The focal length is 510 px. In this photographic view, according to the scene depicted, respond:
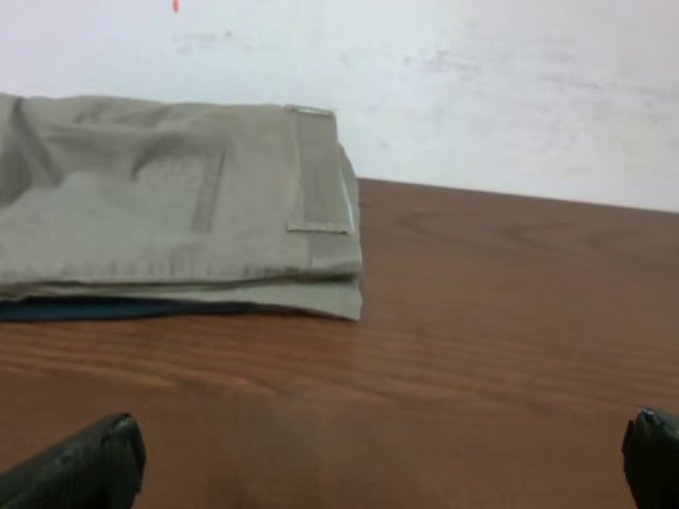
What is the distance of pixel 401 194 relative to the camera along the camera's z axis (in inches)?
22.85

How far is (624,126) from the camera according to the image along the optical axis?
1.791ft

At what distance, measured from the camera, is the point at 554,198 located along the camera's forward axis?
60.0 cm

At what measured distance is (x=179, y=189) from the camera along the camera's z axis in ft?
1.32

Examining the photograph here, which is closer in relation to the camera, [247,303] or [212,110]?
[247,303]

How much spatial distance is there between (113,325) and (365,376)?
177 millimetres

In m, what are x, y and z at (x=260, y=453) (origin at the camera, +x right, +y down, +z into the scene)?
(-0.043, 0.110, 0.285)

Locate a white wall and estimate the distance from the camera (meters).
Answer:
[587, 84], 0.526 meters

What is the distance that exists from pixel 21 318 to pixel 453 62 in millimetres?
444

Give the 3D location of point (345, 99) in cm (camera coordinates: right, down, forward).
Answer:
(0.7, -16.7, 55.5)

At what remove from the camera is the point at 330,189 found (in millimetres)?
426

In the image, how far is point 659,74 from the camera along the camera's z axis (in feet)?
1.69

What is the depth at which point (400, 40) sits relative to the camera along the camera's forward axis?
518 millimetres

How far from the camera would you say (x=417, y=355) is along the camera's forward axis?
35.7 cm

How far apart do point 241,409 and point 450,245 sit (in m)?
0.27

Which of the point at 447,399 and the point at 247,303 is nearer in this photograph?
the point at 447,399

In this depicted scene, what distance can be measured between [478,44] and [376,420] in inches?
15.61

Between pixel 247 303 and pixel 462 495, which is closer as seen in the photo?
pixel 462 495
